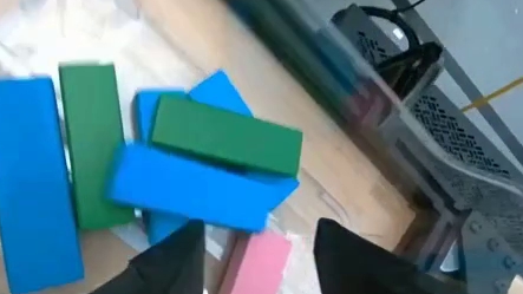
Seen from the camera, which direction should I sweep my arm to get from the long green block located at (230, 139) over to the blue bar located at (18, 100): left or right?
left
Which sits closer to the frame's left border: the long green block located at (230, 139) or the blue bar located at (18, 100)?
the blue bar
